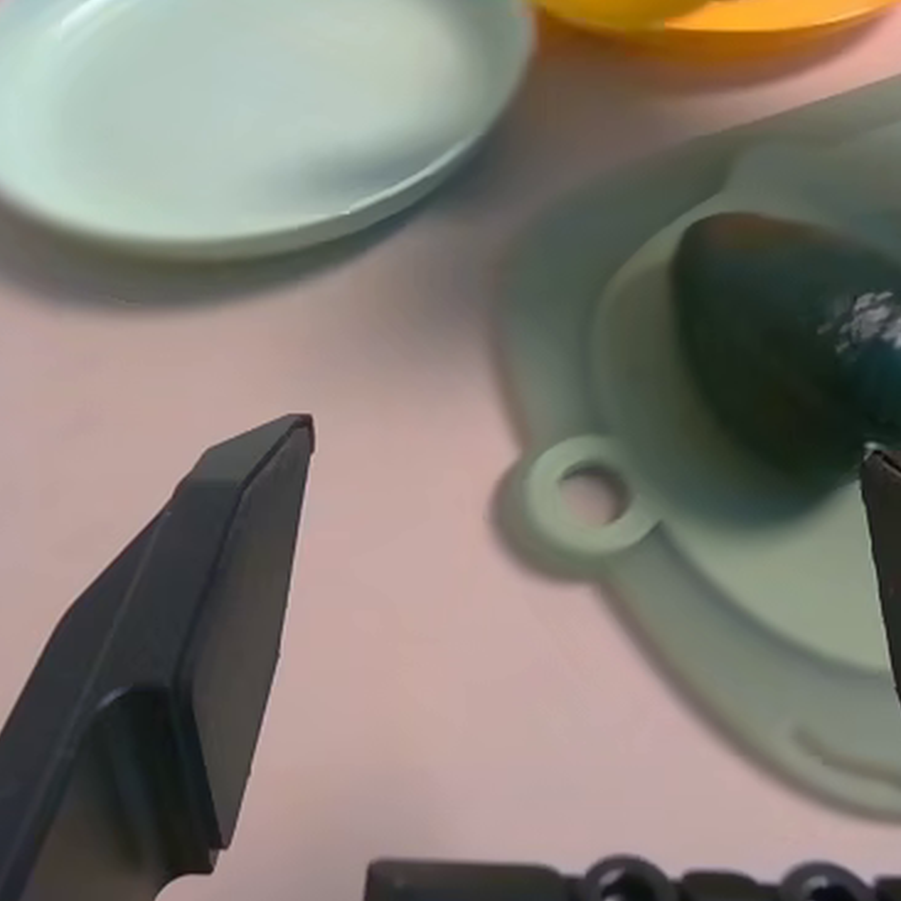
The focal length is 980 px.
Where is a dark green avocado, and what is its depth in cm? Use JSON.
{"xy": [816, 343], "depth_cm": 21.5}
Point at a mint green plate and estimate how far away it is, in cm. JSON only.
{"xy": [252, 77], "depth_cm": 37.3}
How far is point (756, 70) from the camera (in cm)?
35.7
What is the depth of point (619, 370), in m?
0.290
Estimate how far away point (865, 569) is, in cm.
24.8
